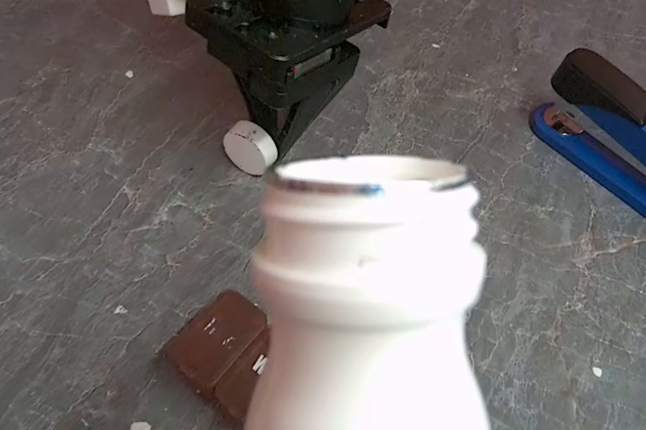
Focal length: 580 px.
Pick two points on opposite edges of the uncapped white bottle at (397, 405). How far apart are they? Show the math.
Real span ≈ 2.9 cm
Edges: (249, 405), (484, 405)
Span in pixels = 484 - 249 = 235 px
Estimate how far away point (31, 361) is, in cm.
26.9
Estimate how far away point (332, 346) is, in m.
0.065
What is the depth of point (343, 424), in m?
0.064
